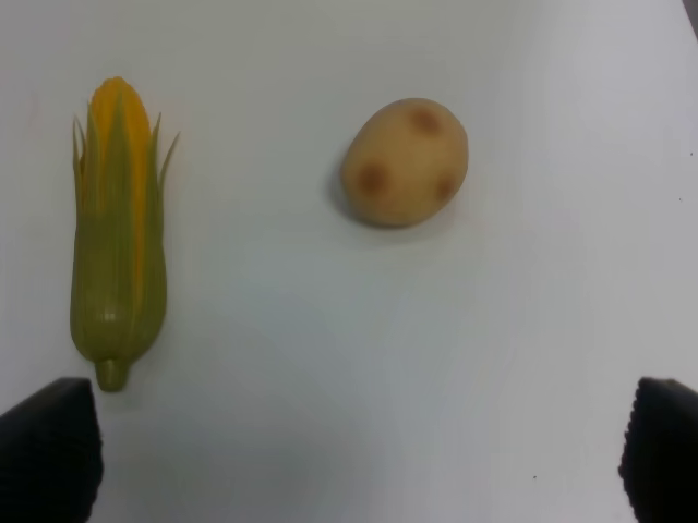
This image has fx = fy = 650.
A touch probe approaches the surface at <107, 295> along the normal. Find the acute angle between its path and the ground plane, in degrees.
71°
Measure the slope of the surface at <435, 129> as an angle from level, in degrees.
23°
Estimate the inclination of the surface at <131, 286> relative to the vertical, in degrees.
46°
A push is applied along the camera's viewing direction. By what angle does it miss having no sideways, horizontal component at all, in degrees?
25°
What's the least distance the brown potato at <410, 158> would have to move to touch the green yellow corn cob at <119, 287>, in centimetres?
10.5 cm
